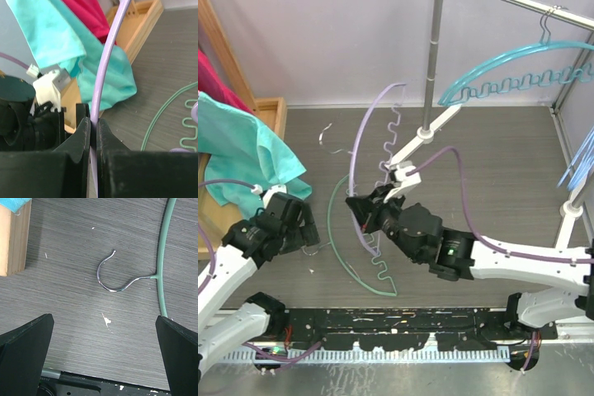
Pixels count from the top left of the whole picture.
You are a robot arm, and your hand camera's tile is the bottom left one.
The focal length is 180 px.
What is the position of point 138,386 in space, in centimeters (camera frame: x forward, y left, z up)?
(29.3, -6.7, -15.0)

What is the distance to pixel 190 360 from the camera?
0.280 feet

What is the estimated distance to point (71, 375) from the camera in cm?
28.4

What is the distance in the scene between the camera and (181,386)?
9.6 cm

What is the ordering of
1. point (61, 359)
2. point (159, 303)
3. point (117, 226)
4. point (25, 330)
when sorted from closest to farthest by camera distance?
1. point (25, 330)
2. point (117, 226)
3. point (159, 303)
4. point (61, 359)

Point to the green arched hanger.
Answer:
(161, 260)

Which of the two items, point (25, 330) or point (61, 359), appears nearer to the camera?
point (25, 330)

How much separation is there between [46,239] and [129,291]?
12.8cm

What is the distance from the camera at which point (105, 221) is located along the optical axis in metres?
0.222

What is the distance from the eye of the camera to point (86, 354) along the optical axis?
0.899ft

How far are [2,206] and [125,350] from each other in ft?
0.774

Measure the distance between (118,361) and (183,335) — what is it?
0.662 ft

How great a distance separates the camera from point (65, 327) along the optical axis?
0.260m

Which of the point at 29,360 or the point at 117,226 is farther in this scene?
the point at 117,226

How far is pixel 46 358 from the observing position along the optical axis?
0.900ft

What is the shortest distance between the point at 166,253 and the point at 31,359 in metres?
0.204

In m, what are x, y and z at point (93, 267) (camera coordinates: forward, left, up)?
(0.237, 0.007, 0.039)

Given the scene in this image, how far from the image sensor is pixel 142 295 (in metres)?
0.249
